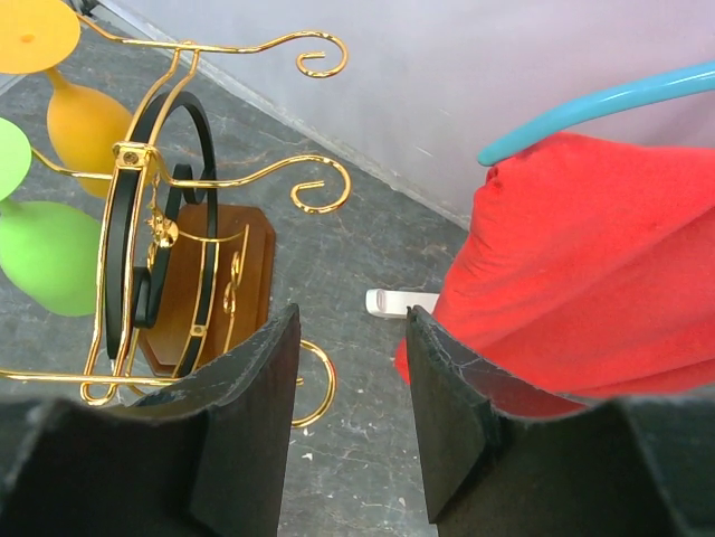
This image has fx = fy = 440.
Ranking point (x=479, y=422) and point (x=407, y=503) by distance from the camera, which comes out farther? point (x=407, y=503)
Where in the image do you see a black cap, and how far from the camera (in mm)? Not in this picture.
What's the range from the camera to point (x=153, y=75) in mm? Digits only. 628
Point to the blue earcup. No blue earcup visible.
If I'm looking through this camera, how far away is the rack at (x=168, y=224) in mm? Digits only. 323
